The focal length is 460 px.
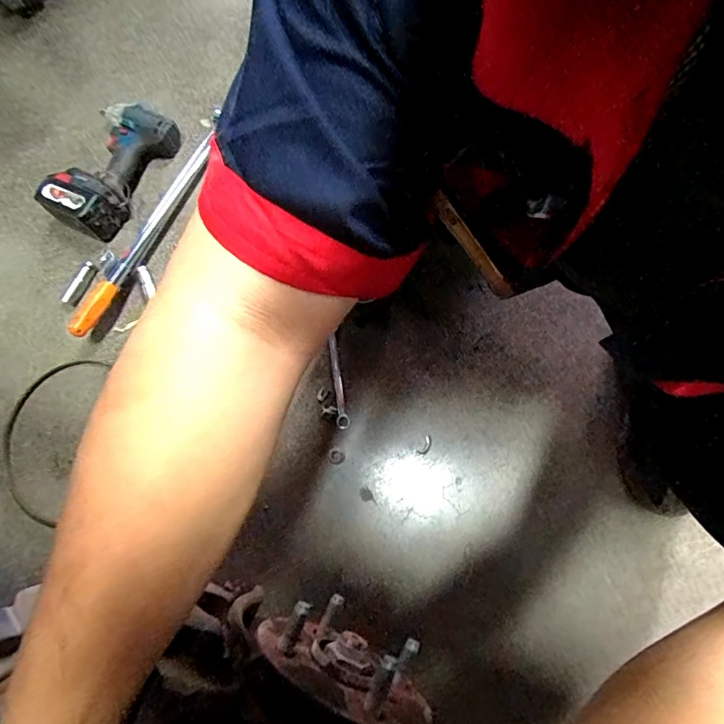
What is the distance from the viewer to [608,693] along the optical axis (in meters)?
0.23

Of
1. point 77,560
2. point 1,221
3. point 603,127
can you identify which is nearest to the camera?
point 603,127

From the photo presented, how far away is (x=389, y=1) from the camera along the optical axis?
0.16m

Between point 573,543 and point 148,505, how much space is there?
62.4 cm

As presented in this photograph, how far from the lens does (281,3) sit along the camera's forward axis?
17.6 cm

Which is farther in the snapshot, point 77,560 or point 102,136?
point 102,136

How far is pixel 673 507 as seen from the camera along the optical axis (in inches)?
24.91

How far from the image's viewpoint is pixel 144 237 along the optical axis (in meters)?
0.77

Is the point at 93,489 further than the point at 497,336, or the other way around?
the point at 497,336

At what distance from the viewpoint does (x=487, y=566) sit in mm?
659

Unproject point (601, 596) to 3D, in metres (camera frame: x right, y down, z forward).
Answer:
(0.326, 0.320, 0.631)

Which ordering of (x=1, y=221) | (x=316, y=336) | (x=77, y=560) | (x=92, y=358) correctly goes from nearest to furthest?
(x=77, y=560) < (x=316, y=336) < (x=92, y=358) < (x=1, y=221)

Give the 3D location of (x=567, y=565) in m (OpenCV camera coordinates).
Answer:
(0.287, 0.285, 0.647)

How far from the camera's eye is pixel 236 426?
228 millimetres

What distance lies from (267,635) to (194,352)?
0.801ft

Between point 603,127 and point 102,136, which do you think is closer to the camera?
point 603,127

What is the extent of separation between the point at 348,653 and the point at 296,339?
237mm

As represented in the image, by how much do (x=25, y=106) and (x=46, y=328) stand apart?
0.43 meters

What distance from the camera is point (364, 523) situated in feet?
2.26

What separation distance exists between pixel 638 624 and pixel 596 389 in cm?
32.3

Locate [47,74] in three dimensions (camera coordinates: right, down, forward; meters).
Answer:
(-0.588, -0.538, 0.865)

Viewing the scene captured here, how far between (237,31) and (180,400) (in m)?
0.95

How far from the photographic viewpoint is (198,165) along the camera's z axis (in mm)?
803
